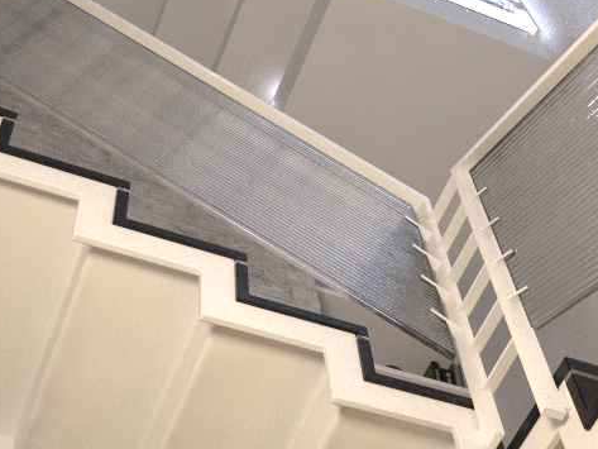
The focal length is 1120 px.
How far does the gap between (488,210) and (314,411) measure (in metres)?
0.66

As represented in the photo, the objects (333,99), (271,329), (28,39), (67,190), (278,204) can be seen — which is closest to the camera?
(271,329)

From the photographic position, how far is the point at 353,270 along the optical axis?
2.75 metres

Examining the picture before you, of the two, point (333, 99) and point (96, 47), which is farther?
point (333, 99)

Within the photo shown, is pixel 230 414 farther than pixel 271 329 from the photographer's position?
Yes

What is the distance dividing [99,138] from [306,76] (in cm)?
221

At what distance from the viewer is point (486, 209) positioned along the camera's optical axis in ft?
9.12

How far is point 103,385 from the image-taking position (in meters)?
2.81

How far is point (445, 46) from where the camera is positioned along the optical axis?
16.0 feet

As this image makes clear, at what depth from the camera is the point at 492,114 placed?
16.6 ft

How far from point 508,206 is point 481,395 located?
0.47m

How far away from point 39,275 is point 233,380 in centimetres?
58

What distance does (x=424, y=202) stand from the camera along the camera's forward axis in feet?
10.5

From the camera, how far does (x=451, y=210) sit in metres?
5.33

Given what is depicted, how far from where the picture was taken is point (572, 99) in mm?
2501

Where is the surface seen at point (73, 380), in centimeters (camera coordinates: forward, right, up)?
(280, -55, -38)

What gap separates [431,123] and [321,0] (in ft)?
2.42

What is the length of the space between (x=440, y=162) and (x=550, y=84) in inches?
100.0

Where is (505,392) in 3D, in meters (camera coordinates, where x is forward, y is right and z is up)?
(4.45, 0.83, -0.68)

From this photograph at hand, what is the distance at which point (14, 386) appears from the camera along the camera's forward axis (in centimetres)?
301

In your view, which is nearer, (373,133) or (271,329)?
(271,329)

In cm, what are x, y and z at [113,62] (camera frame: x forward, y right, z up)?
(321, -52, 45)

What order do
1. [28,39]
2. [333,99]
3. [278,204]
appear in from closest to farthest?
[278,204] → [28,39] → [333,99]
